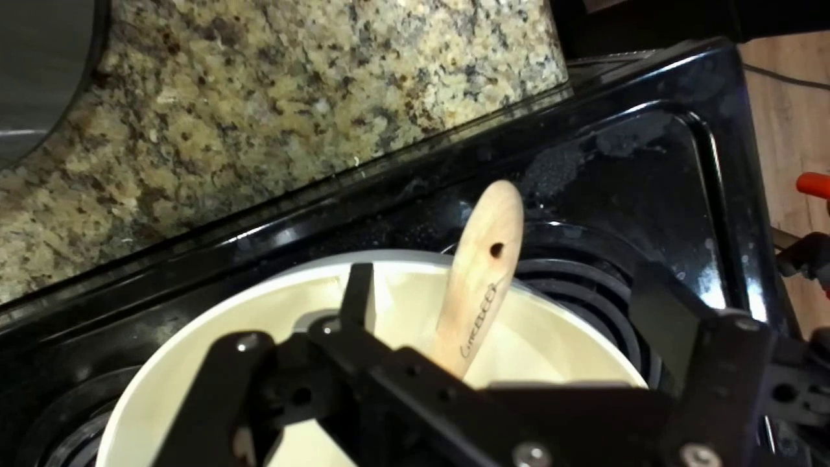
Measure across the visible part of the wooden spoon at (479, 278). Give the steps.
True size ≈ 2.3 cm
Endpoints: (450, 268), (509, 288)
Size in pixels = √((509 - 450)² + (288 - 268)²) = 62 px
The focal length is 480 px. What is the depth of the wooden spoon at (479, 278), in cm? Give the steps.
Distance from the camera = focal length · true size / size in pixels = 480 · 2.3 / 62 = 17.8 cm
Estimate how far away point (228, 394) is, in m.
0.091
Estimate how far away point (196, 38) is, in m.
0.274
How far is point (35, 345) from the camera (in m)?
0.264
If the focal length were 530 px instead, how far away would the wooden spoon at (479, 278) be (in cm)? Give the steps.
Distance from the camera = focal length · true size / size in pixels = 530 · 2.3 / 62 = 19.7 cm
